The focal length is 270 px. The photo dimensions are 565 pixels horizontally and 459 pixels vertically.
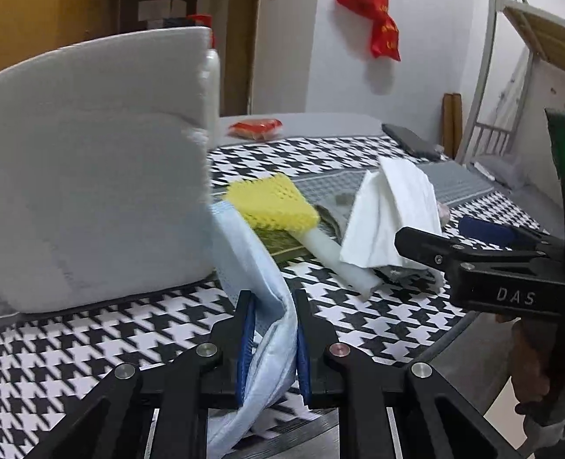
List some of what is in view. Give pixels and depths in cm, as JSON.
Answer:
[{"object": "pale blue face mask", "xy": [257, 274], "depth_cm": 11.2}]

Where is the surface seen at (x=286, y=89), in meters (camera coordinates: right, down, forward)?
(0.031, -0.858, 1.503)

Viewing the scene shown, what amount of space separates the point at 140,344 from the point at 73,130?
0.128 meters

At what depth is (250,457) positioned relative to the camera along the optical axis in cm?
9.9

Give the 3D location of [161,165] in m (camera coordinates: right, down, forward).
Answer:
(-0.060, -0.032, 0.122)

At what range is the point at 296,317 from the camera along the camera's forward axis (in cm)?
9.8

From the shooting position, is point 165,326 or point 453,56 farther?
point 453,56

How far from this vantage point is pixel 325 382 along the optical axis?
0.213 feet

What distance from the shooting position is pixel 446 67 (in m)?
1.589

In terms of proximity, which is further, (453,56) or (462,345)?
(453,56)

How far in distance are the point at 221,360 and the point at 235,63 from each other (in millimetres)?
2897

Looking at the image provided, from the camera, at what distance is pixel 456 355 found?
5.91 inches

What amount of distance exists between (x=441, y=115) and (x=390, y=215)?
7.656 feet

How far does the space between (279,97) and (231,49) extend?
1.252m

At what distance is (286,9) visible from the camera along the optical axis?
48.93 inches

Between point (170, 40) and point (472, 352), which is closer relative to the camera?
point (170, 40)

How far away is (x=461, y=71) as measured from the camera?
1.681m

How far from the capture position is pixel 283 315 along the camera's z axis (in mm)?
98
